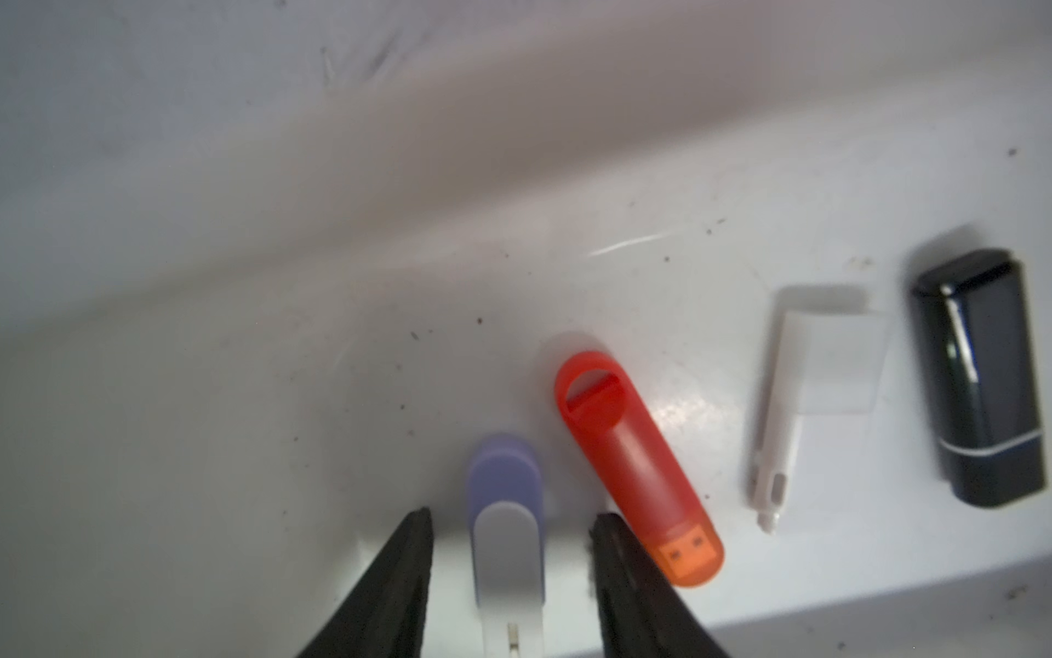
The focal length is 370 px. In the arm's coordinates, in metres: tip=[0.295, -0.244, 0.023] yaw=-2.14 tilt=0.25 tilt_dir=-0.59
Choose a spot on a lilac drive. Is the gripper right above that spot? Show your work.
Lilac drive: at (506, 558)
Spot straight below the gripper: (520, 533)
Gap right in the image ≈ -0.003 m
Gap up in the image ≈ 0.005 m (measured parallel to the ground, though from here the point appears below the landing spot)
Image right, in the arm's axes = (cos(yaw), sin(yaw)) = (cos(-2.14), sin(-2.14)) = (-0.539, -0.842)
Image up, in the arm's axes = (-sin(yaw), cos(yaw)) = (0.842, -0.539)
Move = gap right · image right + gap up · image up = -0.003 · (-0.539, -0.842) + 0.005 · (0.842, -0.539) = (0.006, 0.000) m
Goal = tip + move = (0.295, -0.244) + (0.006, 0.000) = (0.301, -0.244) m
Length of the move = √(0.006² + 0.000²) = 0.006 m
Lined up (within 0.02 m)? 0.006 < 0.02, so yes
